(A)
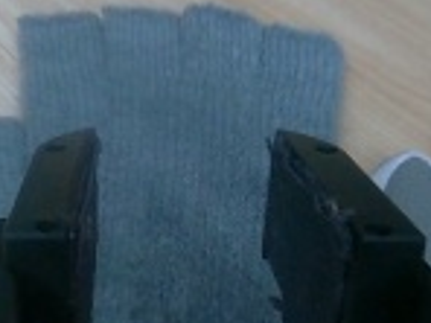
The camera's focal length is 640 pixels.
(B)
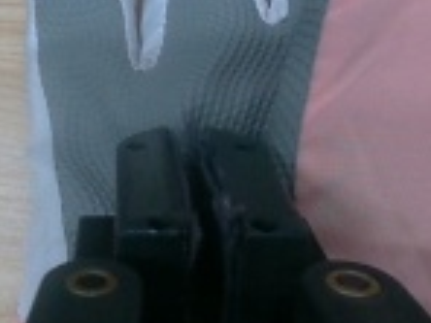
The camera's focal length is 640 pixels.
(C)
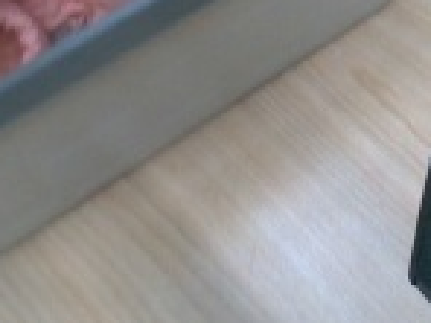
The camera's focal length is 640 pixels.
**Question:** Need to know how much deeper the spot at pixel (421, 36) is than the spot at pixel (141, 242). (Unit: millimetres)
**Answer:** 50 millimeters.

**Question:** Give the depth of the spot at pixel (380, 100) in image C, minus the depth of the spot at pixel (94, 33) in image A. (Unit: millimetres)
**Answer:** 89 millimeters.

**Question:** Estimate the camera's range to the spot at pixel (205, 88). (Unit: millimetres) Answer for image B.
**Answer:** 124 millimeters.

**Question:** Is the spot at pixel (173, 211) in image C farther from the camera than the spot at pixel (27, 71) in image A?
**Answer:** Yes.

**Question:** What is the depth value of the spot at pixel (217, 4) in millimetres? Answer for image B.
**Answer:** 131 millimeters.

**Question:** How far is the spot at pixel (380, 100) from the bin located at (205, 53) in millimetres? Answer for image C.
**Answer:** 84 millimeters.

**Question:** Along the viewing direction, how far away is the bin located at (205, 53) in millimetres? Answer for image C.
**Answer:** 224 millimeters.

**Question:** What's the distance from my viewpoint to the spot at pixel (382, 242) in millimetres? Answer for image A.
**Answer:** 74 millimeters.

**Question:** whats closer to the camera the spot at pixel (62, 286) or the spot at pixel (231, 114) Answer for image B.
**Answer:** The spot at pixel (62, 286).

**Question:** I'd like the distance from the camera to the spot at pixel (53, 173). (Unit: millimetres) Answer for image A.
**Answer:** 88 millimeters.

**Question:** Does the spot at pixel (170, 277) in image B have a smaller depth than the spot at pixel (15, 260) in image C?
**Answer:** Yes.

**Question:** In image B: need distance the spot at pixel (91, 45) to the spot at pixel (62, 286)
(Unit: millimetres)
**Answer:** 75 millimeters.

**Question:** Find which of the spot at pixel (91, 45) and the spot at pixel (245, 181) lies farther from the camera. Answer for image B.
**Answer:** The spot at pixel (91, 45).

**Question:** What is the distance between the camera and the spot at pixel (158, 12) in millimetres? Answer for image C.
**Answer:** 187 millimeters.

